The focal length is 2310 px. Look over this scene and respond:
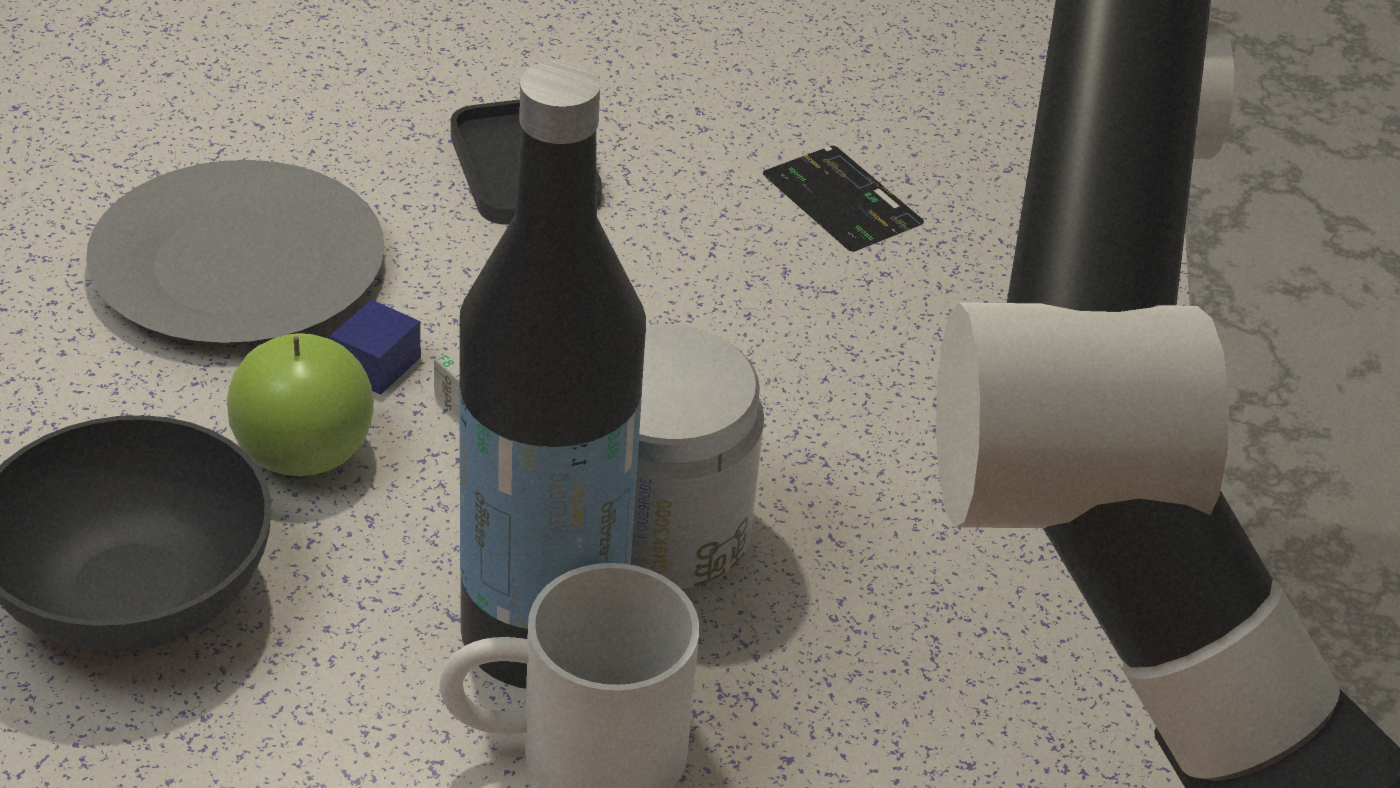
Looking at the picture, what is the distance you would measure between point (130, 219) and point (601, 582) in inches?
16.13

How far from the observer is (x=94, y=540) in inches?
42.48

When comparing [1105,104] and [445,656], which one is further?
[445,656]

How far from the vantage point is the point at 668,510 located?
1.043 m

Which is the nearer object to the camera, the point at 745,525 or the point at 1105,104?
the point at 1105,104

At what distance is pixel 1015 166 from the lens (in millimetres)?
1358

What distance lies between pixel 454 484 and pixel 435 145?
0.281 m

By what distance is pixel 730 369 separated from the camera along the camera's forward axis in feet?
3.471

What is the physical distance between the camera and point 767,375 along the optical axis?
1.205 meters

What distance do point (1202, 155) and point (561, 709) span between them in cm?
39.6

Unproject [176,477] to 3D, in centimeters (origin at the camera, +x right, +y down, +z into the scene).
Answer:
(-24.7, 3.9, 108.9)

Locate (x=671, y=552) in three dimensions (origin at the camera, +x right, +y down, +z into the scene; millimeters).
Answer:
(-13, 73, 1061)

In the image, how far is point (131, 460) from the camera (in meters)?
1.087

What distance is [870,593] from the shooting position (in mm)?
1093

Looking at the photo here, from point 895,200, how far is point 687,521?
13.52 inches

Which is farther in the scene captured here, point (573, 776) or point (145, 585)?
point (145, 585)

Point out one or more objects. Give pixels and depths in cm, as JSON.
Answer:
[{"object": "plate", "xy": [235, 251], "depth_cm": 124.6}, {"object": "card", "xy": [843, 198], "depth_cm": 132.2}]

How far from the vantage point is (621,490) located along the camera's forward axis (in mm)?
975
